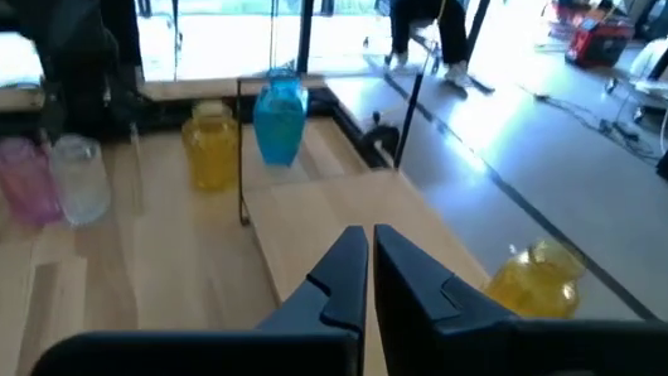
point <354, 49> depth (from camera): 133.3 in
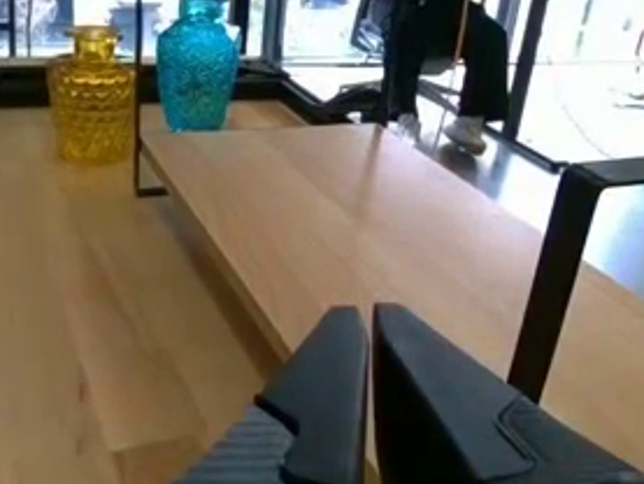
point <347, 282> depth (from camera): 15.0 in
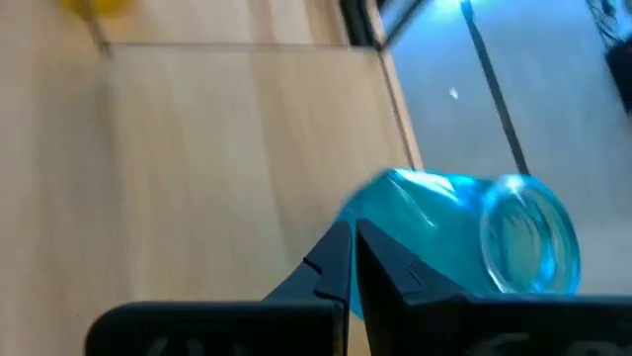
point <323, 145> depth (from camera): 9.1 in
